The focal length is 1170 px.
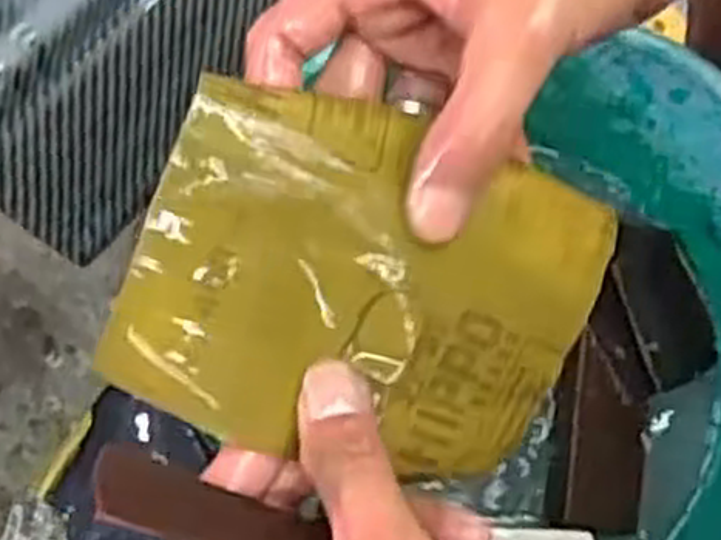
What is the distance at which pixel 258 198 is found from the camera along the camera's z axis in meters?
0.326

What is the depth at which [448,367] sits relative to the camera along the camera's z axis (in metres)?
0.351

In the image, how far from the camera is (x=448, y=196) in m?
0.329

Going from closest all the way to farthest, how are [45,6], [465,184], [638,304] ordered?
1. [465,184]
2. [45,6]
3. [638,304]

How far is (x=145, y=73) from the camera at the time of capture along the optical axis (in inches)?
18.13

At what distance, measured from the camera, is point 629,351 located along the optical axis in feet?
1.854

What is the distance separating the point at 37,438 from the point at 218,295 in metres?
0.409

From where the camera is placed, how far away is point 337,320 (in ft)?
1.111

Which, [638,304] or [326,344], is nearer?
[326,344]

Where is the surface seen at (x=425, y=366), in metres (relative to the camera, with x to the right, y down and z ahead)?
(0.019, 0.028, 0.347)

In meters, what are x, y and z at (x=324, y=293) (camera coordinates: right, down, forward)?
(-0.010, 0.007, 0.337)

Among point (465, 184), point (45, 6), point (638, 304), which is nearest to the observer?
point (465, 184)

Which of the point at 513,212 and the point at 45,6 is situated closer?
the point at 513,212

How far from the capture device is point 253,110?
32.8 centimetres

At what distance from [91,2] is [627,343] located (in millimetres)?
295

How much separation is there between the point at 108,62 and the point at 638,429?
301mm

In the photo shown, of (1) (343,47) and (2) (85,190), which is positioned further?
(2) (85,190)

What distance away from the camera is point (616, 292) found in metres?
0.562

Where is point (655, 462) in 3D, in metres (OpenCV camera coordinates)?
(0.141, 0.092, 0.563)

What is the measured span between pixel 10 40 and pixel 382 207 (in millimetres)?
167

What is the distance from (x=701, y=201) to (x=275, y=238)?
275 millimetres

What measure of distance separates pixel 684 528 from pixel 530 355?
226 millimetres

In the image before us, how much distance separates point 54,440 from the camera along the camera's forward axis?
69.2cm
